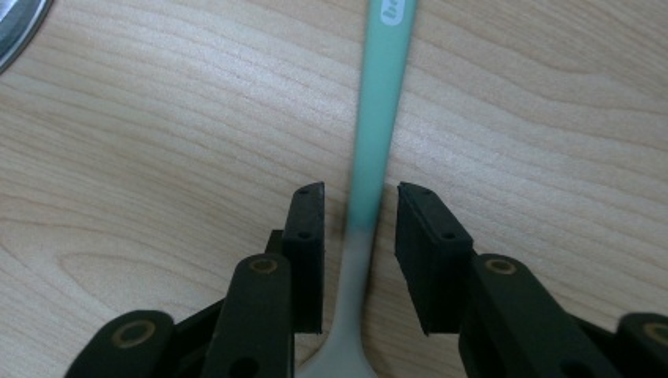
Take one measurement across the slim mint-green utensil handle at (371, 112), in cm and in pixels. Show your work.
True size ≈ 1.2 cm
Endpoints: (358, 110), (394, 116)
Size in the image = √((394 − 358)² + (116 − 110)²) = 36 px
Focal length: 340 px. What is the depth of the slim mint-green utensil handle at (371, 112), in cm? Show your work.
Depth = focal length × true size / size in the image = 340 × 1.2 / 36 = 11.3 cm
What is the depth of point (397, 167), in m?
0.12
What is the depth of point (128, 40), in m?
0.12
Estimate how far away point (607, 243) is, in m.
0.11
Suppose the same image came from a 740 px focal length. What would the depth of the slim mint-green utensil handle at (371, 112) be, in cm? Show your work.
Depth = focal length × true size / size in the image = 740 × 1.2 / 36 = 24.7 cm
